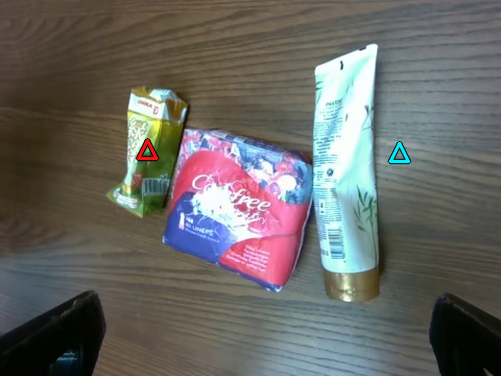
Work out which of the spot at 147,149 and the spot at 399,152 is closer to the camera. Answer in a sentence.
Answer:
Between the spot at 147,149 and the spot at 399,152, the one that comes first in depth is the spot at 399,152.
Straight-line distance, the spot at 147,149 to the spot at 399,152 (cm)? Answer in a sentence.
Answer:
Taking depth into account, the spot at 147,149 and the spot at 399,152 are 24.6 centimeters apart.
